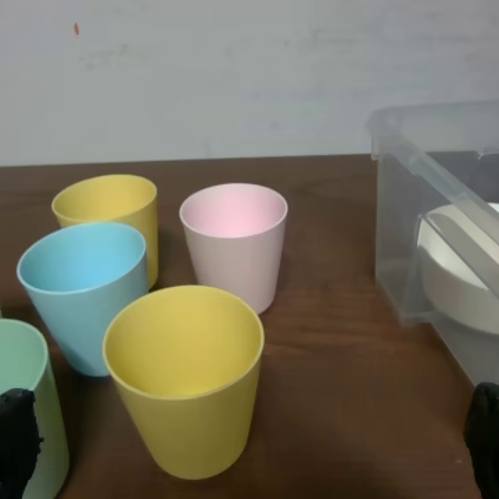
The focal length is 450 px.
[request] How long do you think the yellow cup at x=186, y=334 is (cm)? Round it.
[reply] About 10 cm.
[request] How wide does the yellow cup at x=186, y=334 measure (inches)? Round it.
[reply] About 3 in.
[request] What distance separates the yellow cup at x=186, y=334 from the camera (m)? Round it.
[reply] About 0.25 m.
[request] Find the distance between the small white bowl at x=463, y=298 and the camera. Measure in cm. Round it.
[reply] About 26 cm.
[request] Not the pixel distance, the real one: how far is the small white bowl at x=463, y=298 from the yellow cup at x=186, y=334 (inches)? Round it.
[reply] About 6 in.
